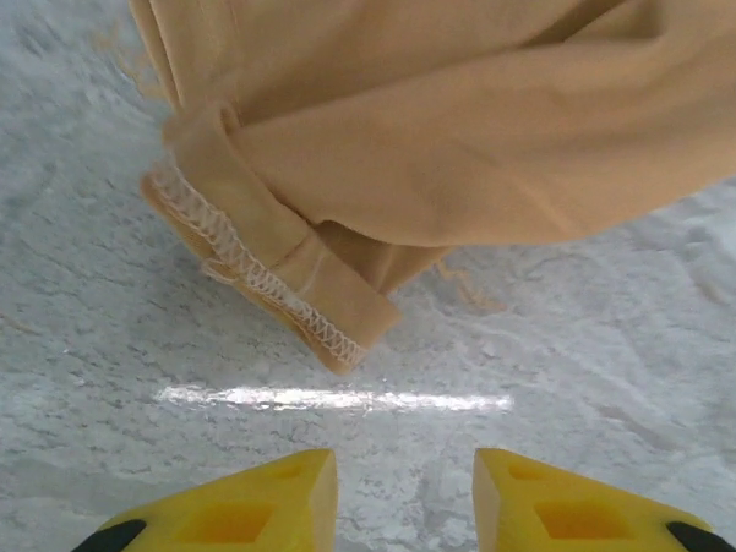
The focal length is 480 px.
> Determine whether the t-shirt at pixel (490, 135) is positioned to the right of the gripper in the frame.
yes
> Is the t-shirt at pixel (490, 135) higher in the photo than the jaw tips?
Yes.
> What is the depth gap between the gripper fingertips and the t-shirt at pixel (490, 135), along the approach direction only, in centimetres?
About 6.1 cm.
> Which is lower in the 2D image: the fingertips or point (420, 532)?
Point (420, 532).
